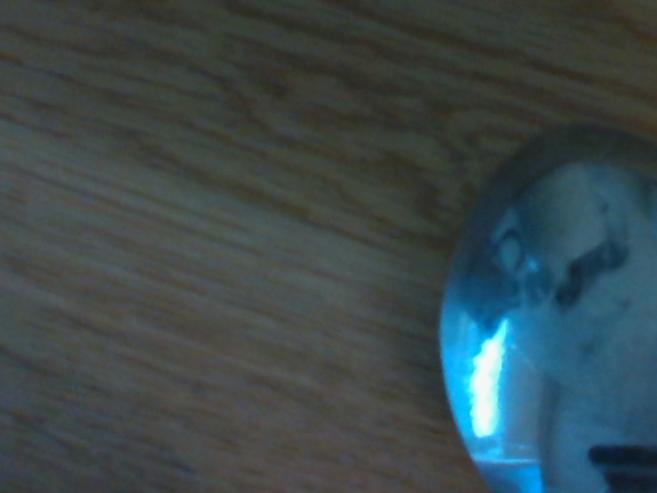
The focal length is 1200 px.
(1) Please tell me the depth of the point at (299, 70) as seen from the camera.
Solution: Roughly 15.7 centimeters from the viewpoint.
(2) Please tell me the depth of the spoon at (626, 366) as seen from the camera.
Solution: Roughly 13.0 centimeters from the viewpoint.
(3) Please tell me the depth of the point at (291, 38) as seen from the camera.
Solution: Roughly 15.7 centimeters from the viewpoint.
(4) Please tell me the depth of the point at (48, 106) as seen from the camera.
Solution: Roughly 15.8 centimeters from the viewpoint.
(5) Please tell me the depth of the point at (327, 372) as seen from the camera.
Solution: Roughly 15.2 centimeters from the viewpoint.
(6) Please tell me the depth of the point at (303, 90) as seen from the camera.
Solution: Roughly 15.6 centimeters from the viewpoint.
